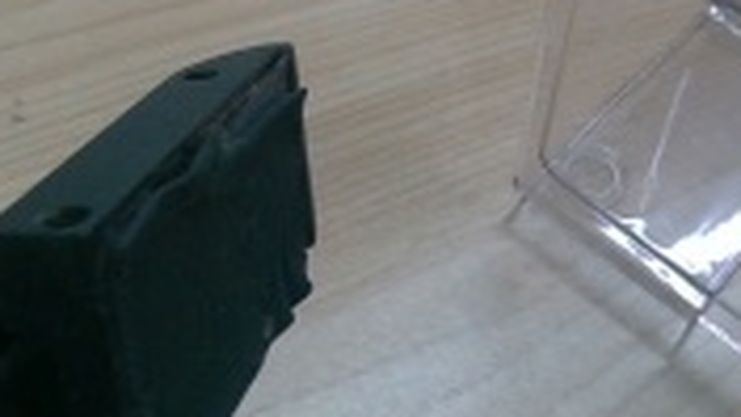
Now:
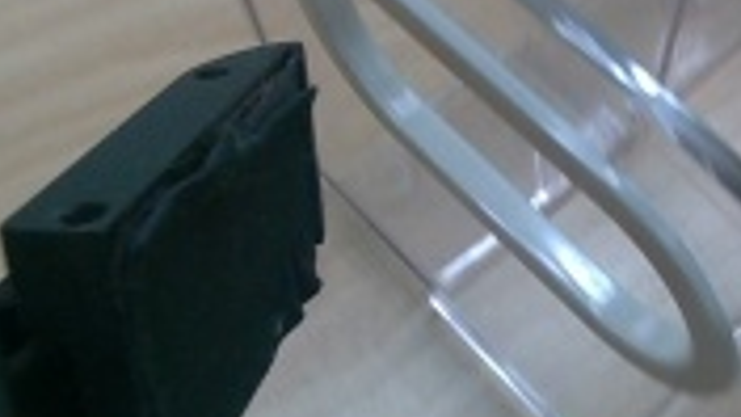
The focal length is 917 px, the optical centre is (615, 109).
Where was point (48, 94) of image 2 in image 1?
out of view
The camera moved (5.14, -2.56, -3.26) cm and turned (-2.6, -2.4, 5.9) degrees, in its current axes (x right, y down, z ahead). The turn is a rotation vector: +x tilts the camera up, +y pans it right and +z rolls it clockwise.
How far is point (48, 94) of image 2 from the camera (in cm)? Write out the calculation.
In image 1: out of view, so can't triangulate
Estimated depth ≈ 25.0 cm
